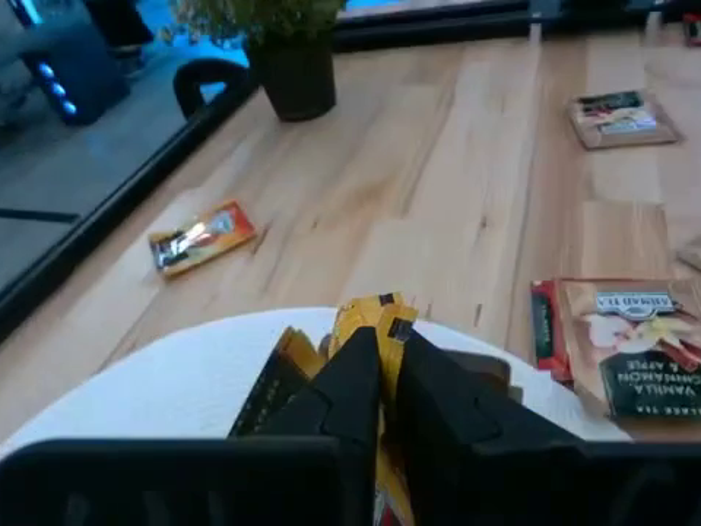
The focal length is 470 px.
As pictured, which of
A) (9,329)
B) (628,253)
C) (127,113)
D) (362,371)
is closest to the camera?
(362,371)

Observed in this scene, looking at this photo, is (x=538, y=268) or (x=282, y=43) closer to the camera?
(x=538, y=268)

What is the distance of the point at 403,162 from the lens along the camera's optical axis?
0.382 m

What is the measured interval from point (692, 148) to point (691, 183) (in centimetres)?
4.2

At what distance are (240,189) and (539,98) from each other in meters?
0.271

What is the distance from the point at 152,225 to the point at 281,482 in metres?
0.392

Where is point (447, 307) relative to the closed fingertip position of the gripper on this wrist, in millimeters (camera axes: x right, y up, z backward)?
(45, -5, -153)

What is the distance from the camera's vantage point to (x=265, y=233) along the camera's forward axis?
35.1cm

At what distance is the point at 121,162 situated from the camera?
256.3 centimetres

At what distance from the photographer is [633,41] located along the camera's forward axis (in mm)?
454

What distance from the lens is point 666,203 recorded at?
0.940ft

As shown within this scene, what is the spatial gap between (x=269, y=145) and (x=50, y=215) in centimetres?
230.3

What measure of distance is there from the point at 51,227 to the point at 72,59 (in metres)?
1.422

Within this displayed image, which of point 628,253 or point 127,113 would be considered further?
point 127,113

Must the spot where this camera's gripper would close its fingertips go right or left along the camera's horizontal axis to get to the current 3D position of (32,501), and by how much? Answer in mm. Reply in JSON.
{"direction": "left", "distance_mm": 33}

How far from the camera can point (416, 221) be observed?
1.064 feet

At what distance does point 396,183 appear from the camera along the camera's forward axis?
1.189ft

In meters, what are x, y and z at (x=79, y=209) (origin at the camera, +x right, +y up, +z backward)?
(-1.320, 0.260, -2.272)

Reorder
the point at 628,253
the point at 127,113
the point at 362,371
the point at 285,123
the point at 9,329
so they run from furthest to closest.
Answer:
1. the point at 127,113
2. the point at 285,123
3. the point at 9,329
4. the point at 628,253
5. the point at 362,371

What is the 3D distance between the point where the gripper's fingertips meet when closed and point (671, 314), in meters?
0.178

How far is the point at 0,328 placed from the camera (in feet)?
1.047

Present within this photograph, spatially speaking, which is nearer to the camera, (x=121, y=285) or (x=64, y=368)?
(x=64, y=368)

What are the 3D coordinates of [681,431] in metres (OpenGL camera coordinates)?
(0.133, -0.068, -0.190)

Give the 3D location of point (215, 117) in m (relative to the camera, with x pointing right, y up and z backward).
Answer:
(-0.146, 0.157, -0.509)

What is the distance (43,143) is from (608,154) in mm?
3539

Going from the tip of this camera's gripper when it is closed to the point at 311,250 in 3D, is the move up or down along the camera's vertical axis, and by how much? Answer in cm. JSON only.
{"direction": "up", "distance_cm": 2.9}

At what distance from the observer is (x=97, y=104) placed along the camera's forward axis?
3.169 meters
